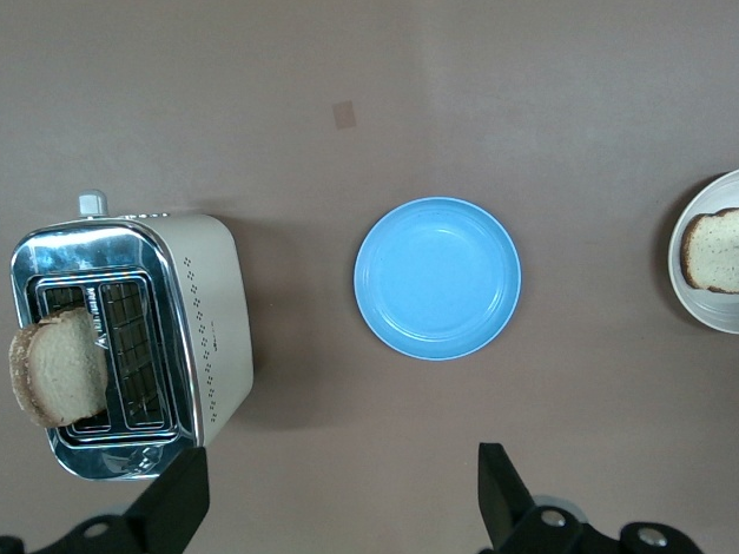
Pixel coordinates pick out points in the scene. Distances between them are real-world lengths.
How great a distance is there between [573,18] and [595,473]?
565 millimetres

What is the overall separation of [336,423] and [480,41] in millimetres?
503

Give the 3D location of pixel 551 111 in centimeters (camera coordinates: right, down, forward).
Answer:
(21.2, -19.3, 52.8)

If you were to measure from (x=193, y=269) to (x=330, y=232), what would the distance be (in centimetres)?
18.1

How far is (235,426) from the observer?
0.616m

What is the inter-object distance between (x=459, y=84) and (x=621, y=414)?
18.21 inches

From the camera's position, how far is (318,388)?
1.967 feet

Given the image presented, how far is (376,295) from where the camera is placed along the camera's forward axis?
0.564 m

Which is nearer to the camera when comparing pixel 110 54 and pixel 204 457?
pixel 204 457

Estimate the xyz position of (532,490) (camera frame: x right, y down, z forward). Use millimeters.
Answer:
(219, 288, 606)

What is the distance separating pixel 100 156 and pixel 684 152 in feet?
2.306

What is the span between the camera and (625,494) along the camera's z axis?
0.599m

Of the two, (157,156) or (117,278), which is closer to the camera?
(117,278)

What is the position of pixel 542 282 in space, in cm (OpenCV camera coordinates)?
(21.4, 0.7, 56.1)

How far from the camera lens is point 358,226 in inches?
22.15

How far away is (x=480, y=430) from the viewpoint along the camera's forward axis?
0.596 meters

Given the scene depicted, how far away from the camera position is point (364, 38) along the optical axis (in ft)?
1.730

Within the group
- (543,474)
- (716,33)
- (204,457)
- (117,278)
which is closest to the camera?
(204,457)

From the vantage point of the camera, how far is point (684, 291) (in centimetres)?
53.9

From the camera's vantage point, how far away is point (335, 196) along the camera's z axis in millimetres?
558

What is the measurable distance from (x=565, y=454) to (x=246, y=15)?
0.674 metres

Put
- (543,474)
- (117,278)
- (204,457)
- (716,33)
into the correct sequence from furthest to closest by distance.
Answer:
(543,474), (716,33), (117,278), (204,457)
